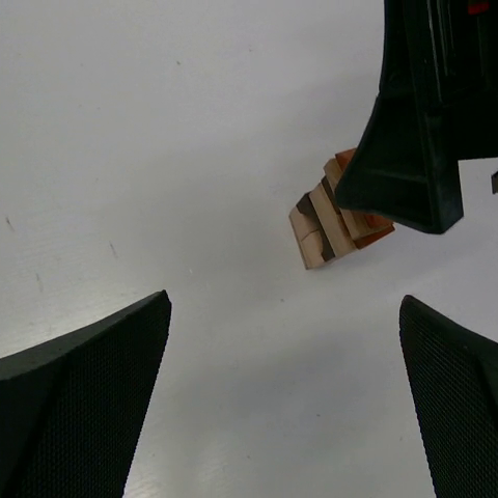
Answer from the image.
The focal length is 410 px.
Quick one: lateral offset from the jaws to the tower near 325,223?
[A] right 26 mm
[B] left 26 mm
A
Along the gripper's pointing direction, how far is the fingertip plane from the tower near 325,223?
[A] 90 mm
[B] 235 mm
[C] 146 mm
C
